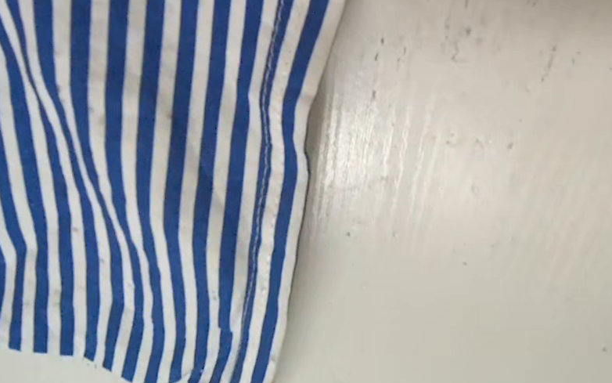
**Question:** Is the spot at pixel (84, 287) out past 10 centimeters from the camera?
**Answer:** Yep

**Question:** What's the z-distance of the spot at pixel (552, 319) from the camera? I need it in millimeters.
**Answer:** 186 millimeters from the camera.

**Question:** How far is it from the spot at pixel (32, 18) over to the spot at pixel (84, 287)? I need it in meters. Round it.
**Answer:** Roughly 0.10 meters in a straight line.

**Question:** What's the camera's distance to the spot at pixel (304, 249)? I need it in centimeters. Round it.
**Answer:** About 18 centimeters.

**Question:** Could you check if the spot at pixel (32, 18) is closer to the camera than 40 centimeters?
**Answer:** Yep

